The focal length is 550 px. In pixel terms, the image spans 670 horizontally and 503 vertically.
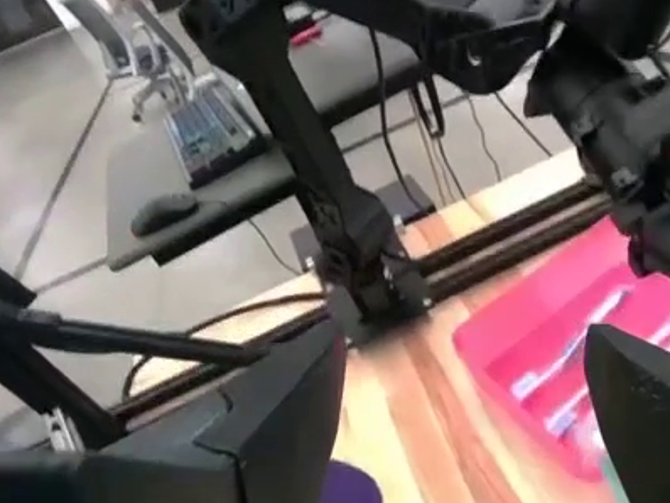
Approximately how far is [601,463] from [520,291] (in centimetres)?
18.9

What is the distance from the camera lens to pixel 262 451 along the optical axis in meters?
0.067

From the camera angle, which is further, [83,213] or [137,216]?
[83,213]

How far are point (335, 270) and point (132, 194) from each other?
58.7 cm

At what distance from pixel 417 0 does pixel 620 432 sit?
0.331 m

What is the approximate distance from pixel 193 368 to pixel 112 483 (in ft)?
2.400

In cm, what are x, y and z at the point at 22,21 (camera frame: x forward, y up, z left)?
(530.9, 206.0, 275.4)

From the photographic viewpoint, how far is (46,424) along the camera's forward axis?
64.0cm

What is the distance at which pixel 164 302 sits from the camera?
239.4 cm

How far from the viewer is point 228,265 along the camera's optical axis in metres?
2.421

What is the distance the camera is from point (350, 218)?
598mm

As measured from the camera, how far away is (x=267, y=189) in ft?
3.167

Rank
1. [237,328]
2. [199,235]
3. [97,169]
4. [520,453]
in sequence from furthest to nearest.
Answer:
[97,169]
[199,235]
[237,328]
[520,453]

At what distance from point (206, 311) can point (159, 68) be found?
7.707ft

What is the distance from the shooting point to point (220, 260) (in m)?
2.490

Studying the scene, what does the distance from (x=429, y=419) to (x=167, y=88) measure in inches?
149.62

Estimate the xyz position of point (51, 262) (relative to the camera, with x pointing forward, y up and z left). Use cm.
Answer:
(302.0, -5.6, 142.7)

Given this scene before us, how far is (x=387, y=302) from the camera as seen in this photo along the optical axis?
2.168 feet

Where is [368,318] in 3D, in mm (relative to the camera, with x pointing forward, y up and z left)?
(674, -82, -43)

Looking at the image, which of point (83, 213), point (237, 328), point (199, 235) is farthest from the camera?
point (83, 213)

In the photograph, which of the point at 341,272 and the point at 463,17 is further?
the point at 341,272

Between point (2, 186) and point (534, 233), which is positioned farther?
point (2, 186)

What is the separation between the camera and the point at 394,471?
1.735ft
